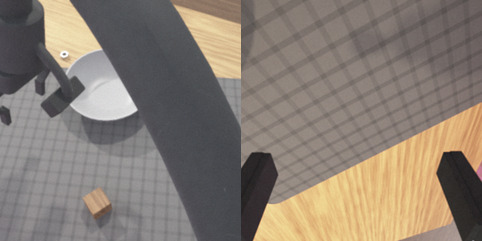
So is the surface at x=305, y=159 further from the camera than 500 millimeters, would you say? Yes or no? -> no
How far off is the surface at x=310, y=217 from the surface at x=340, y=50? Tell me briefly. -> Somewhere around 303 millimeters.
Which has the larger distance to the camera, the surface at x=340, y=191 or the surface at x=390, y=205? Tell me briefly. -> It's the surface at x=390, y=205.
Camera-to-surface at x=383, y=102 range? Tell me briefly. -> It's 245 millimeters away.
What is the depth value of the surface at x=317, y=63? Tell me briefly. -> It's roughly 195 millimeters from the lens.
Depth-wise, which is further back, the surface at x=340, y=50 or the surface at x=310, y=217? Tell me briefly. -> I think the surface at x=310, y=217.
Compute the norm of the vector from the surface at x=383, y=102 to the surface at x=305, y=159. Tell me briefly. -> Around 127 millimeters.
